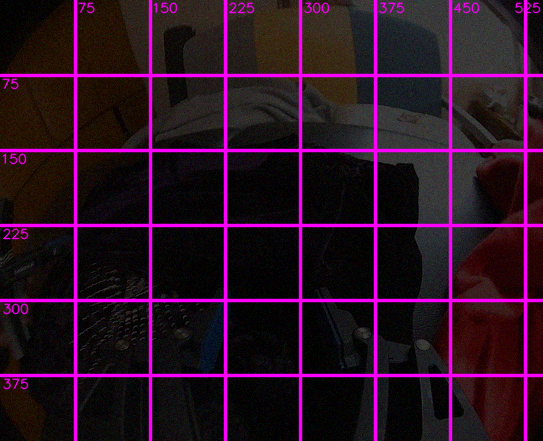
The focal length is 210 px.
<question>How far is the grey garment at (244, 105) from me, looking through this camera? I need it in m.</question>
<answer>0.546 meters</answer>
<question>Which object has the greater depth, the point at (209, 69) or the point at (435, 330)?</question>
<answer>the point at (209, 69)</answer>
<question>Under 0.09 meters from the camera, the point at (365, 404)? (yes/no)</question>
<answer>yes</answer>
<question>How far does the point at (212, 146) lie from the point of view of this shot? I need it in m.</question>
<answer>0.323 meters</answer>
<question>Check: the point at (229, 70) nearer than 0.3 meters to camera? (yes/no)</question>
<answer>no</answer>
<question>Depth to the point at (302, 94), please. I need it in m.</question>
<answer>0.565 meters</answer>
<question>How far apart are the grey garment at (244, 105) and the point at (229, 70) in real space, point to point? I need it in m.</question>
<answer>0.316 meters</answer>
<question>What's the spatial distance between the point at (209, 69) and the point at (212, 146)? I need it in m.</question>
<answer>0.681 meters</answer>
